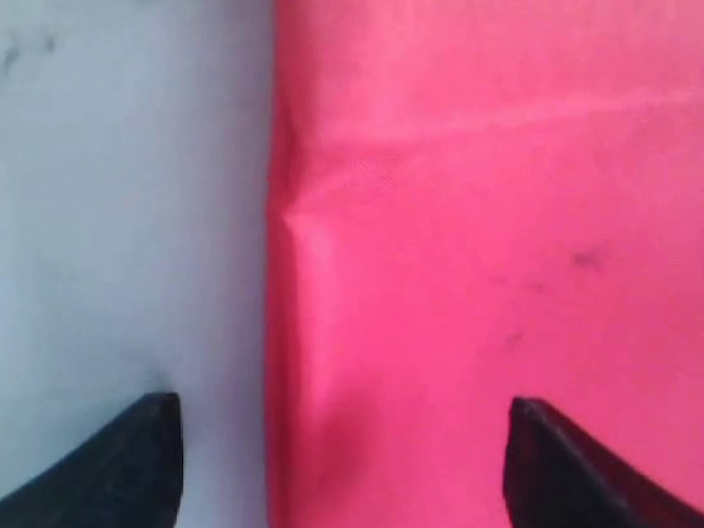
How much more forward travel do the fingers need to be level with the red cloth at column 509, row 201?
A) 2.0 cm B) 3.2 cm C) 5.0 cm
C)
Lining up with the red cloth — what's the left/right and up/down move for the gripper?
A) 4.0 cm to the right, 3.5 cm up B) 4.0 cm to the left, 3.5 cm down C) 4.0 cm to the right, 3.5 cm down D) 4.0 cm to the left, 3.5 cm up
A)
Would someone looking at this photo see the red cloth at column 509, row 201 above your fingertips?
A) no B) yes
B)
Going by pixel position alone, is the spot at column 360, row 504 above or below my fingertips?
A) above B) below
B)
